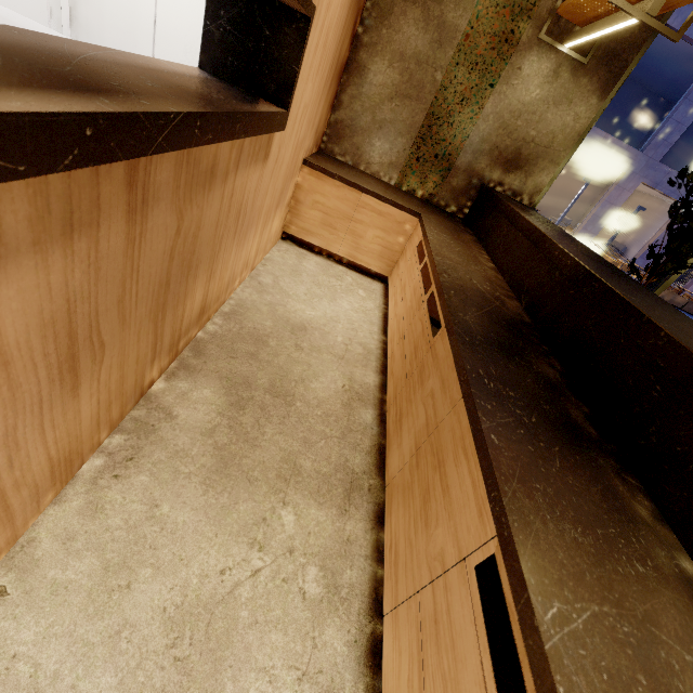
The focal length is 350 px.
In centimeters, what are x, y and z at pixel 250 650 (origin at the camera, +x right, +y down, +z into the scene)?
(-30, 95, 108)

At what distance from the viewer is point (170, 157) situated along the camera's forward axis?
3.48 ft

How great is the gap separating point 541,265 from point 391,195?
5.70ft

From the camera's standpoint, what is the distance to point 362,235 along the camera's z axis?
3449 millimetres

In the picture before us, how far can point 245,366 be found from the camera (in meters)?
2.00

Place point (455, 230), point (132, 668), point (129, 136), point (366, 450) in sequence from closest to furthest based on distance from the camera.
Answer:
point (129, 136), point (132, 668), point (366, 450), point (455, 230)

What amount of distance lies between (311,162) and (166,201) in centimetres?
233

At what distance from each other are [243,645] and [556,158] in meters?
4.57

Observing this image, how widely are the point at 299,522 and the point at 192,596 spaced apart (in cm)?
45

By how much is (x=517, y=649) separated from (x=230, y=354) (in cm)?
177

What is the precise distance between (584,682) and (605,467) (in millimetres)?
737

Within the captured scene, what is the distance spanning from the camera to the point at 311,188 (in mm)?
3258

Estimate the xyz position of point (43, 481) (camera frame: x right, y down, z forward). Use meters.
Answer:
(-0.94, 0.42, 1.08)

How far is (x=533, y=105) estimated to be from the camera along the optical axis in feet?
11.1

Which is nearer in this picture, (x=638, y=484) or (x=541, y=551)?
(x=541, y=551)

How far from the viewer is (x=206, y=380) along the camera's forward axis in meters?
1.82

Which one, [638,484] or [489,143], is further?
[489,143]

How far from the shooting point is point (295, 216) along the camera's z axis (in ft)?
11.2

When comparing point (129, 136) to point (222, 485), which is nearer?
point (129, 136)

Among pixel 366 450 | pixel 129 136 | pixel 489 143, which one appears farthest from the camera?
pixel 489 143

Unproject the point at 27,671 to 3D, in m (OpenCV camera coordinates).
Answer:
(-0.82, 0.83, 0.89)

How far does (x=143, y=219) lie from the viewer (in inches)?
41.3

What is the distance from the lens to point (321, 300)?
2930mm
